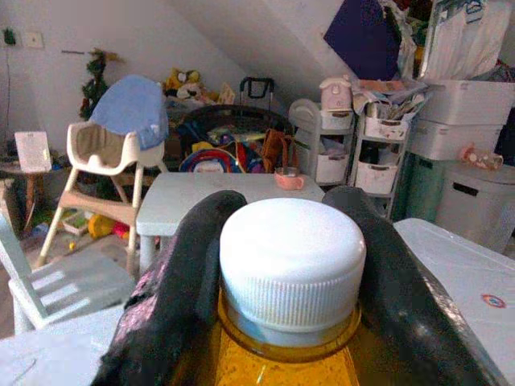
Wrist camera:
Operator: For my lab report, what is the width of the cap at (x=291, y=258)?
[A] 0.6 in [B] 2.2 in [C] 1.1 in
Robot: C
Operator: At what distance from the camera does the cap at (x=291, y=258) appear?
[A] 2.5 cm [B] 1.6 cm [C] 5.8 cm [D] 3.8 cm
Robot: C
